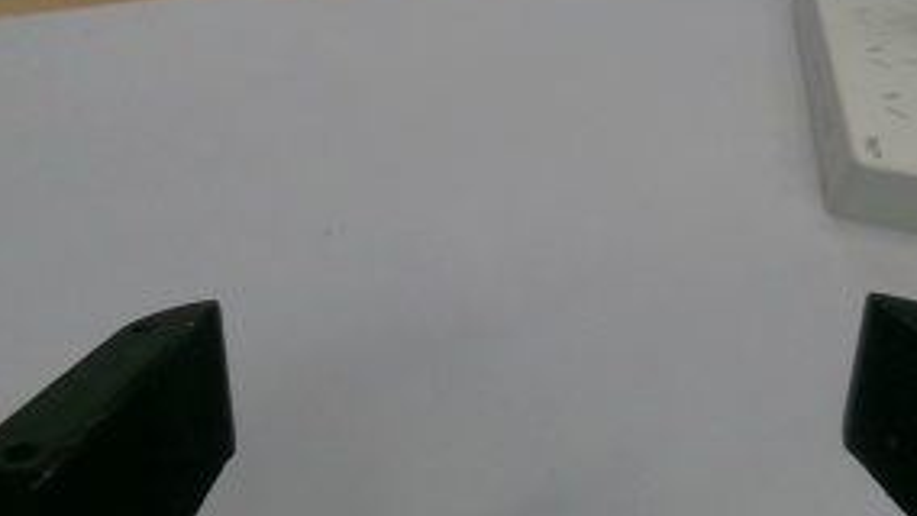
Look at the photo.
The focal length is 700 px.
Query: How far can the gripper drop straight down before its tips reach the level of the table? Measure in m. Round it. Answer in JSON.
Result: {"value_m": 0.07}
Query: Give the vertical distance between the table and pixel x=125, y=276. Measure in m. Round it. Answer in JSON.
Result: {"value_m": 0.00}
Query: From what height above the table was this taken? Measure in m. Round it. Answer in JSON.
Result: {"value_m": 0.16}
